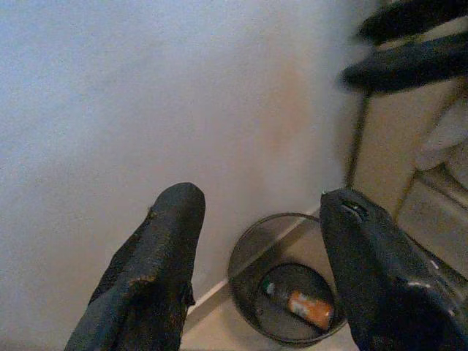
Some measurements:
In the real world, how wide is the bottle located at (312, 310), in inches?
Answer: I'd say 2 in.
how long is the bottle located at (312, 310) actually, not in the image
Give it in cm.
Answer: Estimated 17 cm.
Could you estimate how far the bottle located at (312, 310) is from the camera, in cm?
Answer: 66 cm.
